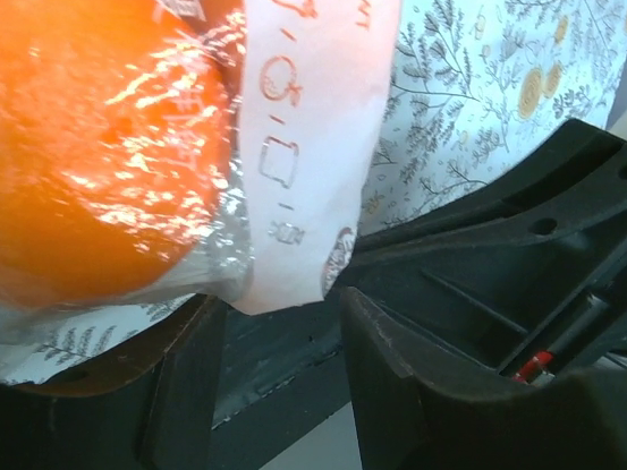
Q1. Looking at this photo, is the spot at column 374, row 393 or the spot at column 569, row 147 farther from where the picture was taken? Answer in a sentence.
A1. Between the spot at column 374, row 393 and the spot at column 569, row 147, the more distant from the lens is the spot at column 569, row 147.

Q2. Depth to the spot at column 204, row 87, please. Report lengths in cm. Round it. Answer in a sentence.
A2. The camera is separated from the spot at column 204, row 87 by 8 cm.

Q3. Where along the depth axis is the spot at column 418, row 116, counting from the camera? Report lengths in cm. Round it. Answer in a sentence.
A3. From the lens, the spot at column 418, row 116 is about 26 cm away.

